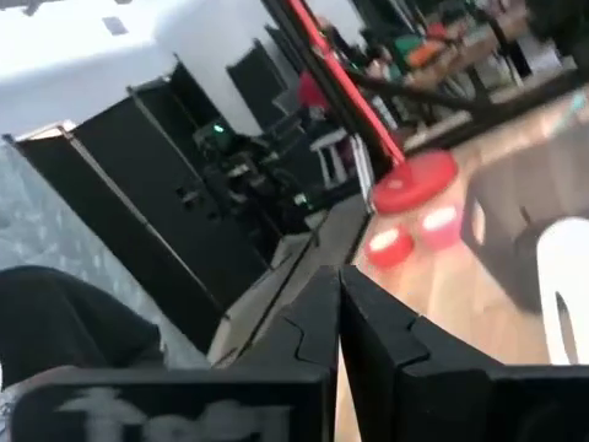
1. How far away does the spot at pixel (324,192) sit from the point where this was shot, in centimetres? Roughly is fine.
It's about 88 centimetres away.
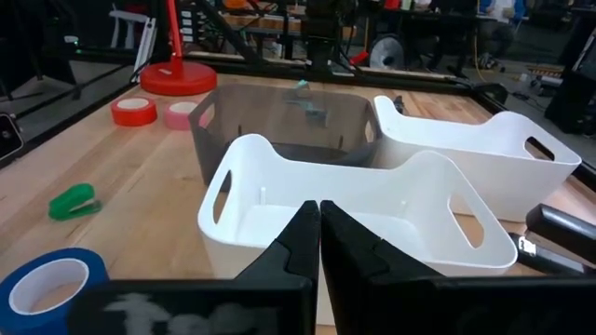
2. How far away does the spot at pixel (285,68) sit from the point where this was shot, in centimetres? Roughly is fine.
It's about 71 centimetres away.
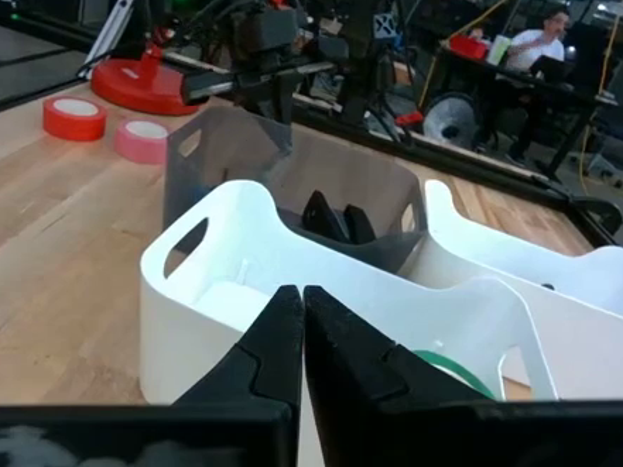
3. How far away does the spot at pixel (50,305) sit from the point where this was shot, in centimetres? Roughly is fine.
It's about 26 centimetres away.
